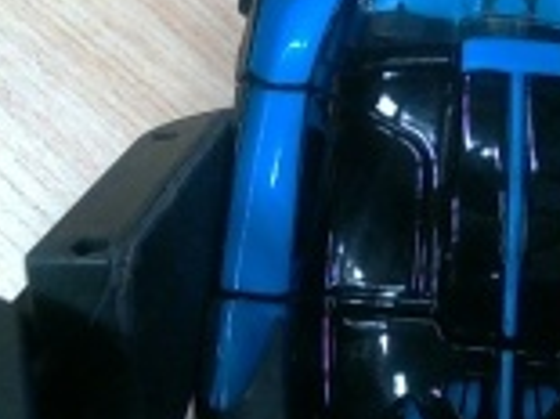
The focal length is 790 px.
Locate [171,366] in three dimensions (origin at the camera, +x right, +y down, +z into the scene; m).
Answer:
(-0.009, 0.014, 0.074)

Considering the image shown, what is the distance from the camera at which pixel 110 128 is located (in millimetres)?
122

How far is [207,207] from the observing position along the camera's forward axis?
0.260 feet

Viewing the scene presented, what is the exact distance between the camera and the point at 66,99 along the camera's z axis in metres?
0.12

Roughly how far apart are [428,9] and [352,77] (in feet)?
0.04

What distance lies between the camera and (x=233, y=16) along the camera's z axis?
0.12 meters

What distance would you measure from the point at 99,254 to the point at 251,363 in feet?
0.06

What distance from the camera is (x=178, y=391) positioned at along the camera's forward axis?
7.6 cm

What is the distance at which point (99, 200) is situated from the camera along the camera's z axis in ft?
0.24

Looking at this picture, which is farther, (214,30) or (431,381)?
(214,30)

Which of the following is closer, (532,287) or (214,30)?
(532,287)

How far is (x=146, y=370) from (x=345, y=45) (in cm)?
3.6

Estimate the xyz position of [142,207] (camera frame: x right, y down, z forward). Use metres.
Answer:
(-0.011, 0.000, 0.071)

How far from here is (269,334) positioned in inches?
3.02

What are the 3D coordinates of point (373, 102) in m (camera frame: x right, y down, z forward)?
(0.009, -0.010, 0.075)

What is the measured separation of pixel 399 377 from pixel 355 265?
0.035 ft

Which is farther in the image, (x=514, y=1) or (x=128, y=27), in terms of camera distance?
(x=128, y=27)

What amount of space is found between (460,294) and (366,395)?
0.01 metres

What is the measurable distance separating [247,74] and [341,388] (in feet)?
0.11

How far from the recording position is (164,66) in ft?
0.40

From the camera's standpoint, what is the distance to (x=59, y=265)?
6.5cm
